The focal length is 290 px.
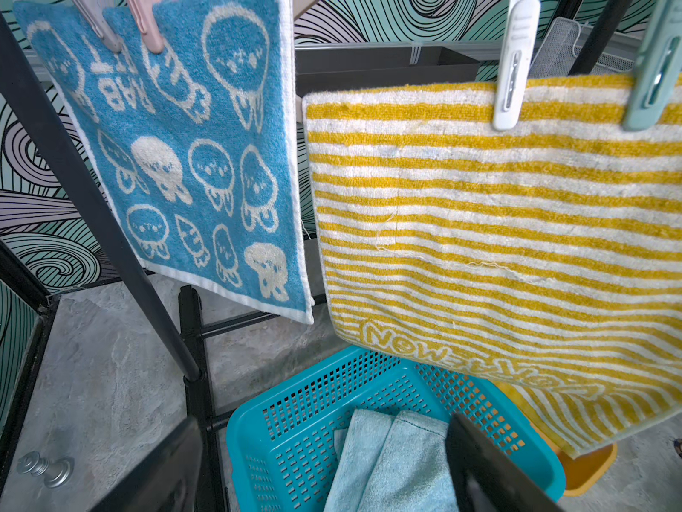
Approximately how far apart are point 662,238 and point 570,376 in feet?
0.434

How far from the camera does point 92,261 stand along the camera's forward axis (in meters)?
0.582

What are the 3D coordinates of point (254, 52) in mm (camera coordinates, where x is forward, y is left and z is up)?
(166, 51, 110)

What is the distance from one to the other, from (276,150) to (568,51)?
0.756 m

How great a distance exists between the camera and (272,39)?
0.155 meters

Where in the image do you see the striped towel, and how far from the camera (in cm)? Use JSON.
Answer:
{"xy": [518, 248], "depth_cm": 21.0}

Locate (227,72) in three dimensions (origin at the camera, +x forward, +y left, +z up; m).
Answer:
(0.182, 0.074, 0.110)

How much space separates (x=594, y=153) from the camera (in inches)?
6.69

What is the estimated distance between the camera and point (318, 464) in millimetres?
422

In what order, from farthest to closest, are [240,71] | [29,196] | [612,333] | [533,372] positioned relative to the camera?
[29,196], [533,372], [612,333], [240,71]

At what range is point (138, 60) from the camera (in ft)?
0.631

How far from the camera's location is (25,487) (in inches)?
14.04

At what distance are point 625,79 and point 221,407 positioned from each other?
1.805 ft

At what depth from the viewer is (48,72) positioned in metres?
0.200

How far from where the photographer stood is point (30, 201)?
0.469 meters

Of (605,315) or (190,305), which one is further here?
(190,305)

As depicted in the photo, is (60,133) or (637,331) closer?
(60,133)

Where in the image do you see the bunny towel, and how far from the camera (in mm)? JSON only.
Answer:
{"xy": [194, 177], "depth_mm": 254}

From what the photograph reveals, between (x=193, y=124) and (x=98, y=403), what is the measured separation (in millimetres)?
473
